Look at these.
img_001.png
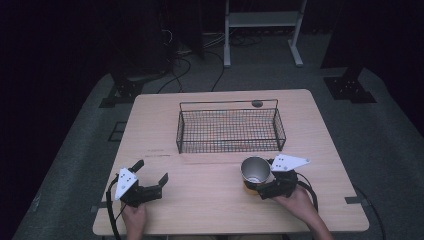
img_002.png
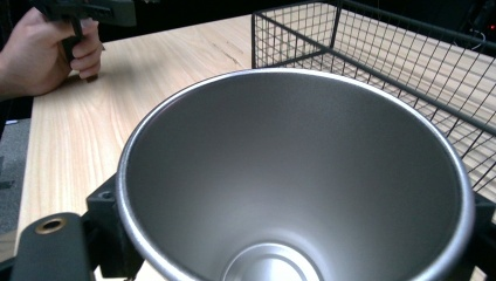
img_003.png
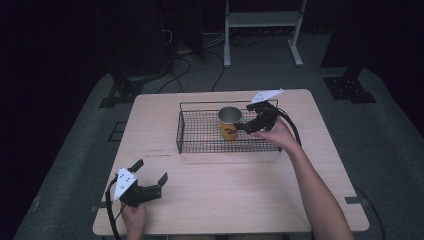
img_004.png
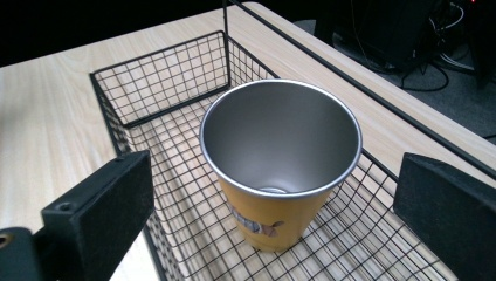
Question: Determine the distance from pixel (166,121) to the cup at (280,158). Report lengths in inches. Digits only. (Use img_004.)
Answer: 6.3

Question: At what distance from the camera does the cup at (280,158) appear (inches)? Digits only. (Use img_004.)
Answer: 8.3

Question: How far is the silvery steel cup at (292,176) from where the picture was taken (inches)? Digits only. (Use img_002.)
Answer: 4.2

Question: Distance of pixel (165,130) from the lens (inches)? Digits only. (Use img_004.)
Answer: 11.6

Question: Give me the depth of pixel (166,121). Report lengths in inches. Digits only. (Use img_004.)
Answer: 12.0

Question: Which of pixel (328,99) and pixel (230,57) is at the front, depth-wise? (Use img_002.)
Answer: pixel (328,99)

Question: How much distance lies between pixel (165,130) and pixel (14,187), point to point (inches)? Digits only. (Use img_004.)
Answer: 6.1

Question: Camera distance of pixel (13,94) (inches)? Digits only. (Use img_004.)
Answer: 13.6

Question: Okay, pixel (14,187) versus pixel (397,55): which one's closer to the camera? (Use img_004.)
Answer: pixel (14,187)

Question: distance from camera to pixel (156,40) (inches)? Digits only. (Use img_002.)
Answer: 17.8

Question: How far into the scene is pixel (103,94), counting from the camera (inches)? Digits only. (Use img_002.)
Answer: 12.6

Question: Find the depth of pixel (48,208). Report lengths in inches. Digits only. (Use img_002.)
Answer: 7.7

